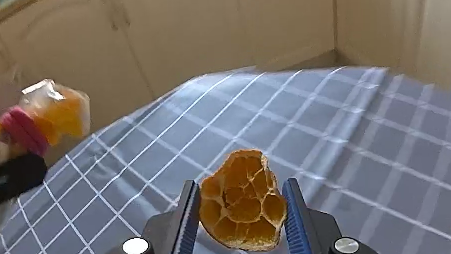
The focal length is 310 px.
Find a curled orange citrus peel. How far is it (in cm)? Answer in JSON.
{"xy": [243, 206], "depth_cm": 11.3}
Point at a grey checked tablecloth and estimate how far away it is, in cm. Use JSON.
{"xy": [388, 202], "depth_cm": 19.6}
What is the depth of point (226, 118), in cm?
29.2
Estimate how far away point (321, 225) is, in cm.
9.1
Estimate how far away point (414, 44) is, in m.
0.915
